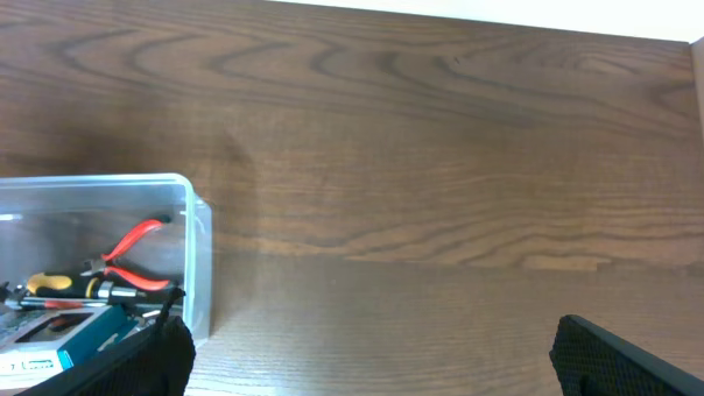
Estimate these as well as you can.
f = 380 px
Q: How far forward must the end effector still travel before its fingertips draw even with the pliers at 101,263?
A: Around 28.7 cm.
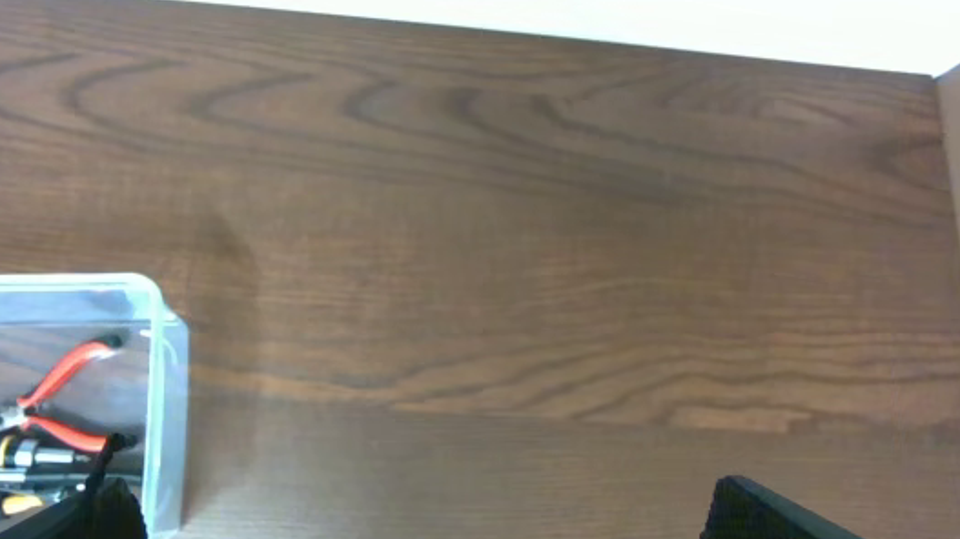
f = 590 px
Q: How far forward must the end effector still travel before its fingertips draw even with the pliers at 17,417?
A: Around 28.2 cm.
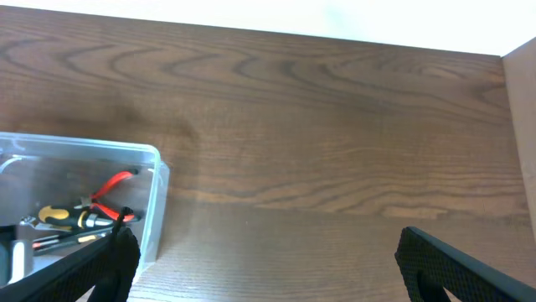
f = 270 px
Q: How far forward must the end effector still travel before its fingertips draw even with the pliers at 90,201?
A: Around 28.9 cm.
